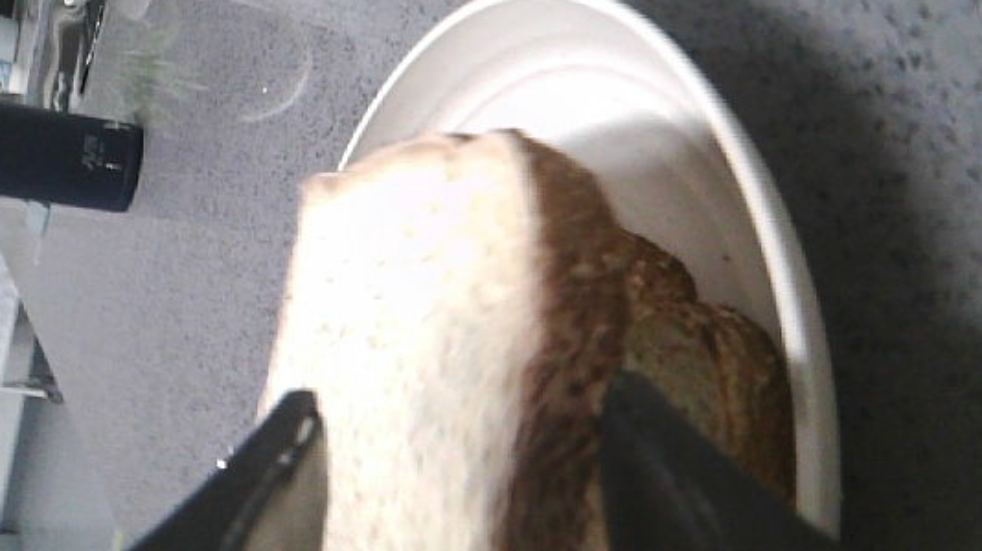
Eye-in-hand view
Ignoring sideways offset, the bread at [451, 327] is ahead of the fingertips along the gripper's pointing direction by 4 centimetres.
